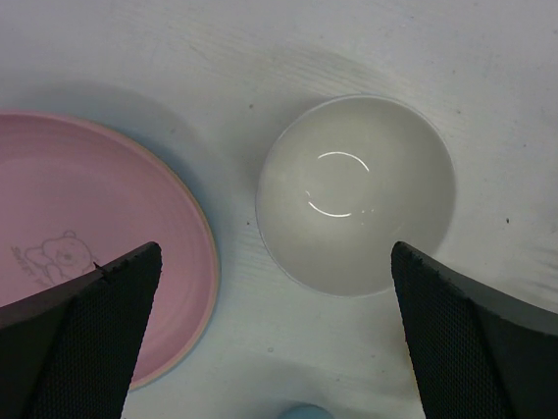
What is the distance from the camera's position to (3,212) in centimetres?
26.6

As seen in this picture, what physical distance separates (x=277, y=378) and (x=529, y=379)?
0.902ft

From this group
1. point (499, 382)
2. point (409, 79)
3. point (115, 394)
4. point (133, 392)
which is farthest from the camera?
point (133, 392)

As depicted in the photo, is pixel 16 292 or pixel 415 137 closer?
pixel 415 137

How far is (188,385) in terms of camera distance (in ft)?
1.02

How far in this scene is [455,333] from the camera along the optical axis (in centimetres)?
9.3

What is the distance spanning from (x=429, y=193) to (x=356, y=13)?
0.13 meters

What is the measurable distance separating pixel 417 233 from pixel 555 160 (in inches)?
5.05

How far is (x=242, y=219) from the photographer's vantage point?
277 mm

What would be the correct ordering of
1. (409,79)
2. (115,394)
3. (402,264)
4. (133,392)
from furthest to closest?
1. (133,392)
2. (409,79)
3. (402,264)
4. (115,394)

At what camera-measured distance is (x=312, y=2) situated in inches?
9.54

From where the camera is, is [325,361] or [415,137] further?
[325,361]

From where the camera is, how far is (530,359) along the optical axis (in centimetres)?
6.6

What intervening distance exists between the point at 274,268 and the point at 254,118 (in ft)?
0.36

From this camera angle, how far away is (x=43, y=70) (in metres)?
0.24

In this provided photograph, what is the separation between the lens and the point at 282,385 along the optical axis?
0.32 m

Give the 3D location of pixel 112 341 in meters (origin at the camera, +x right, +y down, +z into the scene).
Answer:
(-0.047, 0.037, 0.109)

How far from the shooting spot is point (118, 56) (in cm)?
24.4

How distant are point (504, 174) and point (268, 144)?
179 mm

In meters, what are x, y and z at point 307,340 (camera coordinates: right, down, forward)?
(0.023, 0.106, 0.307)

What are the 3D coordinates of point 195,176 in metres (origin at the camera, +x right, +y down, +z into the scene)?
(-0.058, -0.023, 0.267)

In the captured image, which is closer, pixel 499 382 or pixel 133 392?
pixel 499 382

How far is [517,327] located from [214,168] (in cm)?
22.2
